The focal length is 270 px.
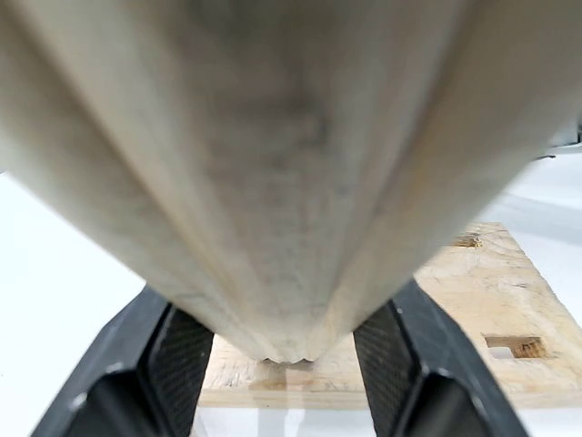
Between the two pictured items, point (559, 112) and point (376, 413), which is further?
point (376, 413)

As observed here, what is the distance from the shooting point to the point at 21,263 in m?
0.218

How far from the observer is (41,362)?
0.546 ft

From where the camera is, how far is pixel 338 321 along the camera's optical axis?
0.071m

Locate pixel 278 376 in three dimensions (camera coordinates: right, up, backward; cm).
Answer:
(-0.5, -5.6, -10.8)

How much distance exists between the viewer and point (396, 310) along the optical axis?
2.41 inches

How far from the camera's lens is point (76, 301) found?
0.197m

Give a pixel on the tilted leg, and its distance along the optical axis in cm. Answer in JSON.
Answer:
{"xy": [274, 164], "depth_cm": 4.0}

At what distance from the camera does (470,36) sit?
31 millimetres

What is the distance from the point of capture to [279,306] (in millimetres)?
65

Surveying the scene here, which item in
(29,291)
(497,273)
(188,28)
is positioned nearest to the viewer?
(188,28)

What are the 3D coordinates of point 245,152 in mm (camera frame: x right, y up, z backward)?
(-6, 11, -38)

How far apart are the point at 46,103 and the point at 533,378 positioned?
16.5 cm

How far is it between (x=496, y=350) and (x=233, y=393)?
0.376ft

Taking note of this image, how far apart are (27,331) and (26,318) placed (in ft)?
0.038

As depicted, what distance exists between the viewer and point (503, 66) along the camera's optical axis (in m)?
0.033

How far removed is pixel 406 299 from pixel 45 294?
0.248 metres

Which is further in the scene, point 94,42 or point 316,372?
point 316,372
